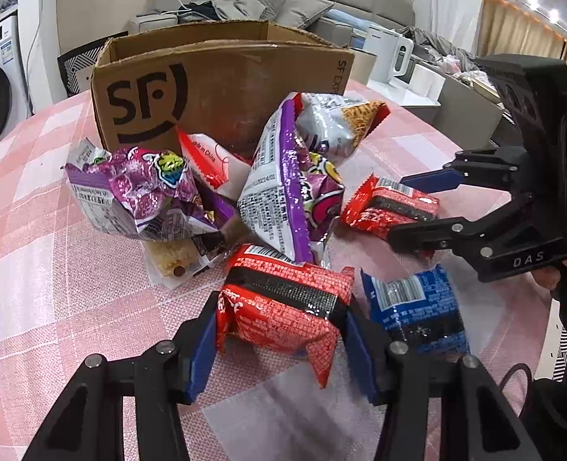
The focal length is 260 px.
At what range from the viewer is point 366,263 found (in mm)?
190

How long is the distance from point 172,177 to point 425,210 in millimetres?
189

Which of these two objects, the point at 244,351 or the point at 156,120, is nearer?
the point at 244,351

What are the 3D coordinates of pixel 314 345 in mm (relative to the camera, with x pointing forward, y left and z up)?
(105, -14, -51)

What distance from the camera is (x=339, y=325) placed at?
0.108m

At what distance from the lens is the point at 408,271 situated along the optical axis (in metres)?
0.188

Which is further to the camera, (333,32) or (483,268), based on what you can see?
(333,32)

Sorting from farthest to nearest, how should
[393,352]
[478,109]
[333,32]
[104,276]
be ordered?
[333,32] > [478,109] > [104,276] > [393,352]

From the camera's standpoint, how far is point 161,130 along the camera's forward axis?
0.175 metres

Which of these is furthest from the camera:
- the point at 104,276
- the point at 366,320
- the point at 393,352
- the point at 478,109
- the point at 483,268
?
the point at 478,109

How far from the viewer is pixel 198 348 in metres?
0.079

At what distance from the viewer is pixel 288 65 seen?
0.184 metres

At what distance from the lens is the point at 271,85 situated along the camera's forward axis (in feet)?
0.632

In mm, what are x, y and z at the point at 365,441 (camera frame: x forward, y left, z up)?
(109, -50, -128)

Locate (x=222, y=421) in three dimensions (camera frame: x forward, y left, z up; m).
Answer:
(0.112, 0.034, -0.108)

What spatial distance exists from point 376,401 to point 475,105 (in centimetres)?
144.8

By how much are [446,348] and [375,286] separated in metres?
0.066

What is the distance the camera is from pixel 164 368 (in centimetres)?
6.6

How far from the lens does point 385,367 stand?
0.230ft

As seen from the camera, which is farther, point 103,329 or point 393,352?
point 103,329

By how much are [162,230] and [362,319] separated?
0.350 feet

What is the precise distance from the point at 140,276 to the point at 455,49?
9.626 ft
